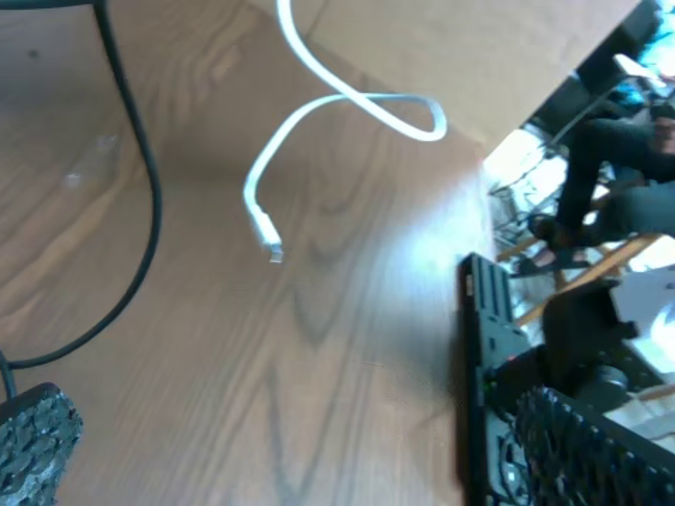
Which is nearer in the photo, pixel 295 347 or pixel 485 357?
pixel 295 347

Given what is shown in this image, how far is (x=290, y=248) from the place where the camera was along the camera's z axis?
473mm

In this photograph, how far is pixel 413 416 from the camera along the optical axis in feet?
1.401

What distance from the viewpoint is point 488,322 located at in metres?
0.528

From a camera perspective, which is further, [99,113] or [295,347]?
[99,113]

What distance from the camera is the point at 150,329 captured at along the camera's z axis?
342mm

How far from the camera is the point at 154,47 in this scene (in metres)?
0.564

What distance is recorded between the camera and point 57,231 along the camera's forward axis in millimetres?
348

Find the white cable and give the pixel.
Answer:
[264,219]

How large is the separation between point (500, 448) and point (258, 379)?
0.231 m

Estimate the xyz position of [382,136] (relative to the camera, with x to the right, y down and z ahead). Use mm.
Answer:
(68, -183, 724)

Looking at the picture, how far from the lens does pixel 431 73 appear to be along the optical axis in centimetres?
82.6

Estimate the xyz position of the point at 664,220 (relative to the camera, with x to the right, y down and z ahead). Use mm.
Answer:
(989, -99, 1471)

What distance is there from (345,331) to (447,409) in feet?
0.408

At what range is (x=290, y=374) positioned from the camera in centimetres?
38.5

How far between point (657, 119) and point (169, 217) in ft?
6.209

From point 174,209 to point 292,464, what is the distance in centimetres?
24.9

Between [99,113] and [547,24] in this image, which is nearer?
[99,113]
